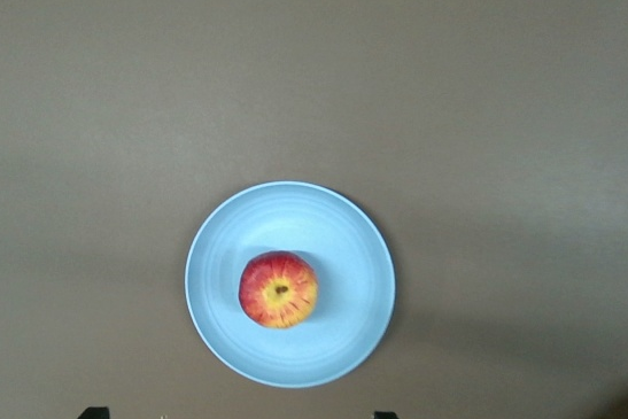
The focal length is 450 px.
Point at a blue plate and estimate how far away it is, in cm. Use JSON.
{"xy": [303, 218], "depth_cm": 42.4}
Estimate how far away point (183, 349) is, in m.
0.477
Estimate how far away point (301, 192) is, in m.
0.410
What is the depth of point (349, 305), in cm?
43.0
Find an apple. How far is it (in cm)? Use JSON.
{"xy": [278, 289], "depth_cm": 38.1}
